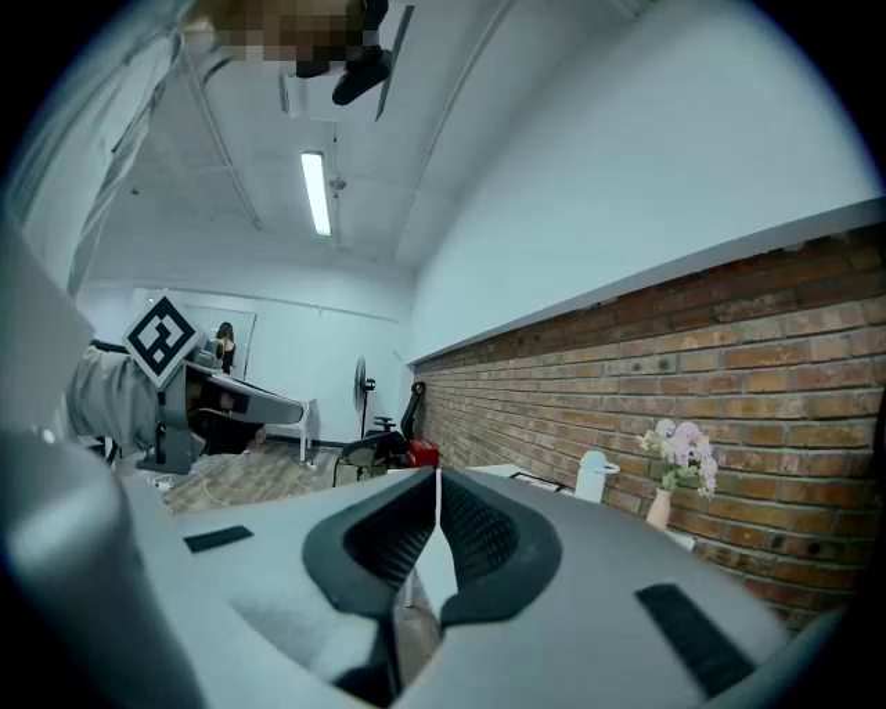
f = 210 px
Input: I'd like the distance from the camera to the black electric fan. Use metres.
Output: 2.702
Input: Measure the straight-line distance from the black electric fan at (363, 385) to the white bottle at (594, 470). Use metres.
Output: 2.693
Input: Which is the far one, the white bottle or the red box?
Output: red box
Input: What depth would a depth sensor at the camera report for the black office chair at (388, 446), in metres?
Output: 1.868
